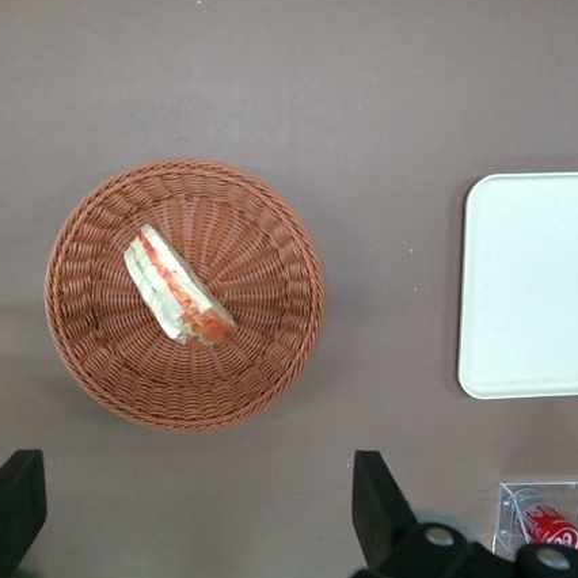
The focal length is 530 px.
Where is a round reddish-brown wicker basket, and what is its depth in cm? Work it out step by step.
Pixel: (234, 229)
Edge pixels: (46, 295), (323, 295)
Size in the image = 323 - 46 = 277 px
True size ≈ 28.9 cm
Distance = focal length · true size / size in the image = 530 · 28.9 / 277 = 55.3 cm
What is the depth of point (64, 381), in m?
0.621
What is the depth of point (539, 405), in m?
0.641
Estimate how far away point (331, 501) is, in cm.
65.8
